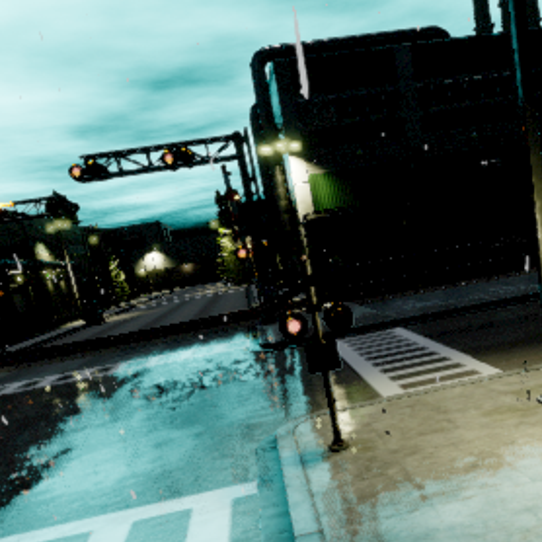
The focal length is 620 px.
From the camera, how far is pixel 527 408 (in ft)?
30.8

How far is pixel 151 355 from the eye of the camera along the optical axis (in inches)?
1135

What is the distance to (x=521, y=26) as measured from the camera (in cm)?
926

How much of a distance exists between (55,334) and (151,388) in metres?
36.4

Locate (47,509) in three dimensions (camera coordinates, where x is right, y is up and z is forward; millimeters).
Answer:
(-3559, -3911, 10170)

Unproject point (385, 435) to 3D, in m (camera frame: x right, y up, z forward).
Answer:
(1.82, -2.65, 9.52)

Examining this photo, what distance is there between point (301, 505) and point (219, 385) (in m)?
11.1

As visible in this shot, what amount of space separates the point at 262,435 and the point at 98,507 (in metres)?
3.38

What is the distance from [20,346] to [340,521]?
44405 millimetres

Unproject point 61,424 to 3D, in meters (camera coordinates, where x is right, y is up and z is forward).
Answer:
(-5.46, -4.19, 17.08)

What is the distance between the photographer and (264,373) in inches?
741

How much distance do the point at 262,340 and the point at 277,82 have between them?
75.2 ft

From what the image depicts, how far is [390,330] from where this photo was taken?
2272 centimetres

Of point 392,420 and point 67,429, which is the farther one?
point 67,429

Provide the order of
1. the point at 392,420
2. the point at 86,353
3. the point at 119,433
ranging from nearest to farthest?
the point at 392,420
the point at 119,433
the point at 86,353

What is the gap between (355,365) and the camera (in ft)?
56.6

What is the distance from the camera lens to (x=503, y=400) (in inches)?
397

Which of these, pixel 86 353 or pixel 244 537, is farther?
pixel 86 353

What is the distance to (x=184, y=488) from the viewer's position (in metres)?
9.81

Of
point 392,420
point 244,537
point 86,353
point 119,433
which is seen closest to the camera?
point 244,537

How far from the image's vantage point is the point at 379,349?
19.1m

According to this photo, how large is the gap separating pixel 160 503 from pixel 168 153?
23.8 m
